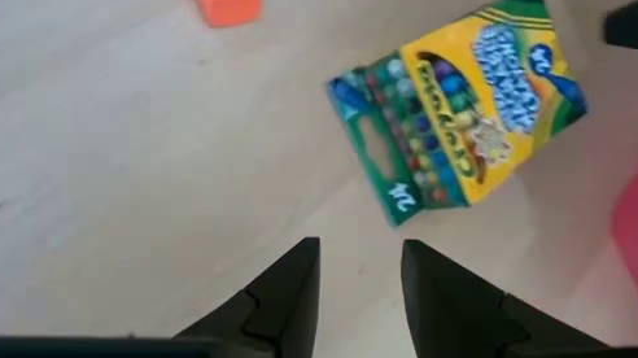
Prompt: Tell me if the surface at <536, 319> is beyond 0.1 metres from the camera.
Response: No.

Prompt: Tell me the distance between the camera and the surface at <88, 306>.
Response: 0.136 metres.

Prompt: farther from camera: the surface at <291, 121> or the surface at <616, 273>?
Response: The surface at <616, 273>.

Prompt: Does the surface at <372, 196> lie farther from the camera than the surface at <152, 65>?
Response: Yes.

Prompt: In this picture, how far from the camera is the surface at <342, 346>?
Response: 0.176 metres.

Prompt: In the actual world, the surface at <372, 196> is how far from the surface at <536, 319>?
Response: 0.123 metres.

